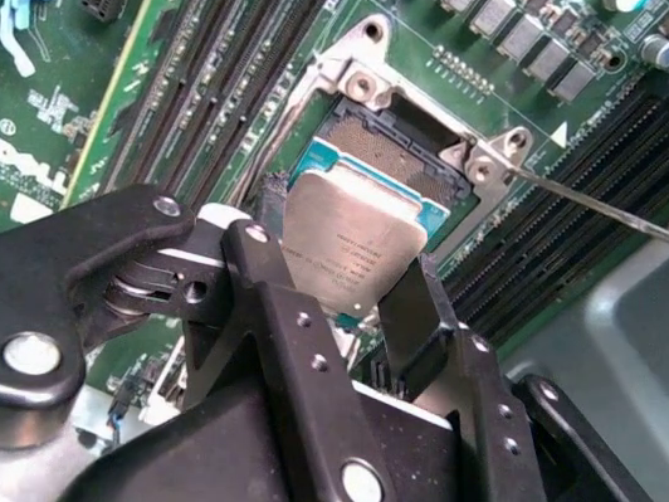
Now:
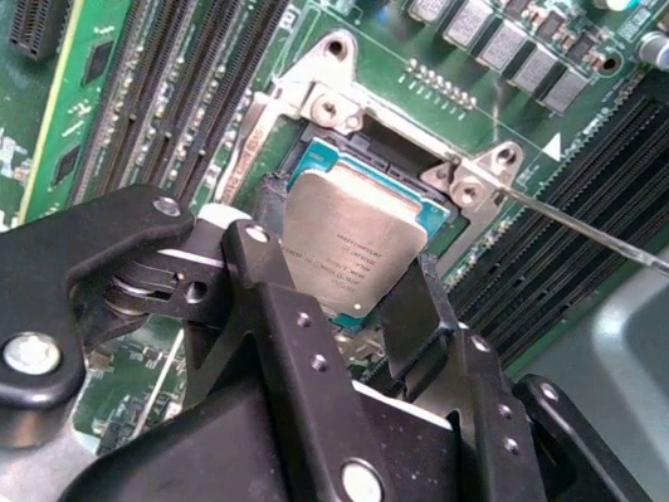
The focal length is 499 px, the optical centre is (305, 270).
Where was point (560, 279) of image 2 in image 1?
[558, 260]
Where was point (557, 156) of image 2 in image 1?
[563, 143]
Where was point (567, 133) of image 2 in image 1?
[573, 123]
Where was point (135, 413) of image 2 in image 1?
[151, 371]
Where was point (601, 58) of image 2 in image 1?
[607, 55]
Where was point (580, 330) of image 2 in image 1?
[574, 310]
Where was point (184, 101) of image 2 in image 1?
[231, 70]
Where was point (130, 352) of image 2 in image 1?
hidden
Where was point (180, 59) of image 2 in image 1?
[230, 32]
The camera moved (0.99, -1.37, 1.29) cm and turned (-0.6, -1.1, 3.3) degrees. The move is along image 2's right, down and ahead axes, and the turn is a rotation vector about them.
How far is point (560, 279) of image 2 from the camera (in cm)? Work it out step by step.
In image 1: (558, 260)
Lens distortion: small
Without the rotation = (558, 260) rotated by (0.6, 1.1, -3.3) degrees = (569, 240)
Disparity in y = 240 - 279 = -39 px
Pixels from centre = 240 - 270 = -30 px
Depth = (focal length * move down - pixels from centre * move ahead) / disparity = (499 * (-1.37) - (-30) * 1.29) / (-39) = (-683.63 - (-38.7)) / (-39) = -644.93 / (-39) = 16.5 cm
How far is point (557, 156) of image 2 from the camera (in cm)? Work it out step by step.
In image 1: (563, 143)
Lens distortion: small
Without the rotation = (563, 143) rotated by (0.6, 1.1, -3.3) degrees = (568, 121)
Disparity in y = 121 - 156 = -35 px
Pixels from centre = 121 - 270 = -149 px
Depth = (focal length * move down - pixels from centre * move ahead) / disparity = (499 * (-1.37) - (-149) * 1.29) / (-35) = (-683.63 - (-192.21)) / (-35) = -491.42 / (-35) = 14.0 cm
